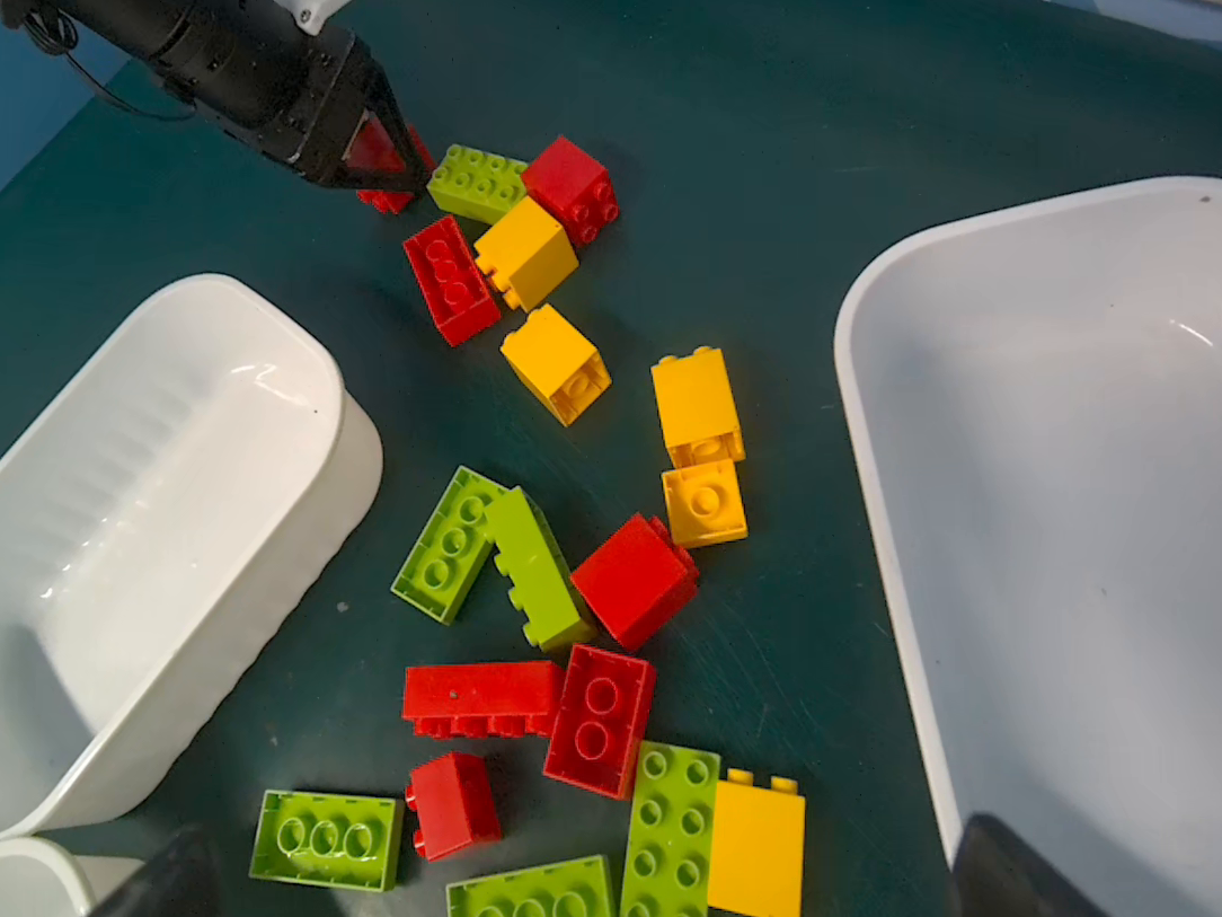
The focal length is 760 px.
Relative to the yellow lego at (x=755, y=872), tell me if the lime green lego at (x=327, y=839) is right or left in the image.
left

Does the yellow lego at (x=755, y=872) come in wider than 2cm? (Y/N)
Y

